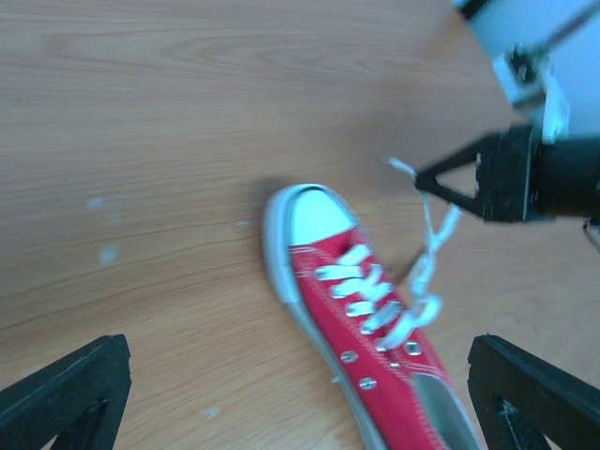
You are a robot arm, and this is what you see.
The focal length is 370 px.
<question>How far is the spot at pixel (499, 427) from me, looking through this camera?</question>
<answer>about 8.1cm</answer>
<question>How far is the spot at pixel (79, 345) from me, looking through this camera?</question>
<answer>about 21.3cm</answer>
<question>How far is the spot at pixel (563, 202) from me, looking through this camera?</question>
<answer>about 23.3cm</answer>
<question>How far is the spot at pixel (534, 220) from me, looking through this camera?</question>
<answer>about 24.7cm</answer>
<question>How far is the spot at pixel (354, 196) from me, looking through this camera?</question>
<answer>about 36.6cm</answer>
<question>How far is the spot at pixel (412, 431) from me, looking through this camera?</question>
<answer>about 23.0cm</answer>
<question>Estimate how far from the lens the spot at pixel (391, 102) is.</question>
<answer>about 46.3cm</answer>
<question>I'd like to know the distance between the spot at pixel (79, 345) and the spot at pixel (563, 202).</question>
<answer>about 31.2cm</answer>
